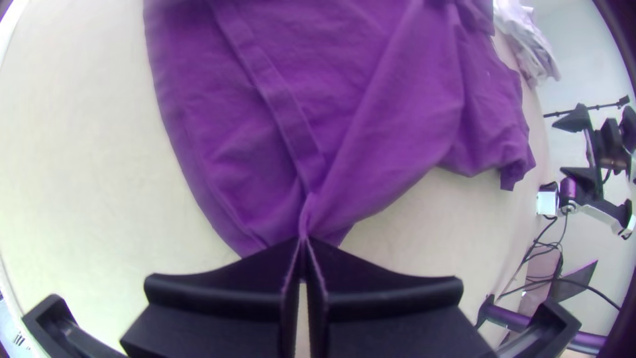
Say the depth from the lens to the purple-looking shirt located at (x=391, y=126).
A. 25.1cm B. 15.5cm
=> B
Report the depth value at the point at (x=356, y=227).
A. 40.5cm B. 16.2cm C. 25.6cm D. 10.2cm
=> B
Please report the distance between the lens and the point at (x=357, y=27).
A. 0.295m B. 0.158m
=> B
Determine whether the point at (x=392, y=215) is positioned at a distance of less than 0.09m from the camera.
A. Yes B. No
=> B
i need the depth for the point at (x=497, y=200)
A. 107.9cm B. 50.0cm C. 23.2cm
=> C
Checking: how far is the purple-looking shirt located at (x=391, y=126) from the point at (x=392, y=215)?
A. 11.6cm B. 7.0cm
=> B
